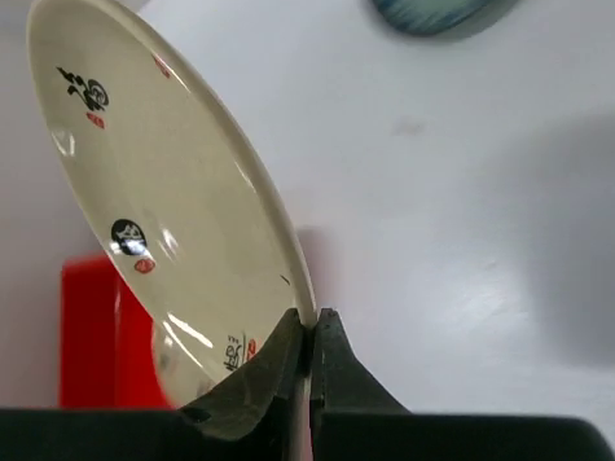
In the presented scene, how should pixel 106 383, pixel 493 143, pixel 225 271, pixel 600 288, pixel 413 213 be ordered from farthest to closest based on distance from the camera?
pixel 106 383
pixel 413 213
pixel 493 143
pixel 600 288
pixel 225 271

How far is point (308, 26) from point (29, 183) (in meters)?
0.544

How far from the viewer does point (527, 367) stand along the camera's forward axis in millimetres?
291

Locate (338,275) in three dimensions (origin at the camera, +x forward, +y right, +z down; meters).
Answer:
(0.414, 0.026, 0.037)

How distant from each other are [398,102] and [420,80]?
0.076 ft

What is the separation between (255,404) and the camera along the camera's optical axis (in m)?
0.079

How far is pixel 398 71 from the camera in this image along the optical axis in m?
0.383

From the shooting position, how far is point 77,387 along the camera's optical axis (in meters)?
0.712

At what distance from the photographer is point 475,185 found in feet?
1.071

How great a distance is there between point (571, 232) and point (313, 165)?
0.746ft

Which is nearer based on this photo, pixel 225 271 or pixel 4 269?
pixel 225 271

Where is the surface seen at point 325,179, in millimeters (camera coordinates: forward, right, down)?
(433, 16, -43)

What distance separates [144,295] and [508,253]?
21.1 centimetres

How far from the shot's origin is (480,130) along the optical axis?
1.074 ft

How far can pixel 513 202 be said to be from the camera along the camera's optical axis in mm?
307

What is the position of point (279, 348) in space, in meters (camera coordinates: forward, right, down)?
(0.108, -0.006, 0.025)

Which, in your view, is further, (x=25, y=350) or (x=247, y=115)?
(x=25, y=350)

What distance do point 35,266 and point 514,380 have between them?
0.716m

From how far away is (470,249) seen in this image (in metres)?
0.326

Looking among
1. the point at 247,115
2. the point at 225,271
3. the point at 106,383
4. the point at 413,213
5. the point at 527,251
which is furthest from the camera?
the point at 106,383

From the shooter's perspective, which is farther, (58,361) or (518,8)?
(58,361)

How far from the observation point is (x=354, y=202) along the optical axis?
0.407m

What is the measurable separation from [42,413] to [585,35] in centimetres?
32.7
